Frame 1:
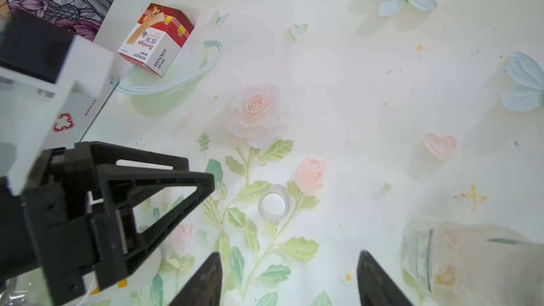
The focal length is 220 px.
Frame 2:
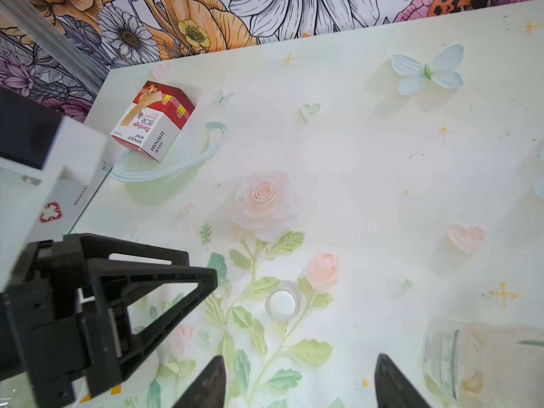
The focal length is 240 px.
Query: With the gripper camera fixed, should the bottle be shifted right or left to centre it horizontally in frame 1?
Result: left
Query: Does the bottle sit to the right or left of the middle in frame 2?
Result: right
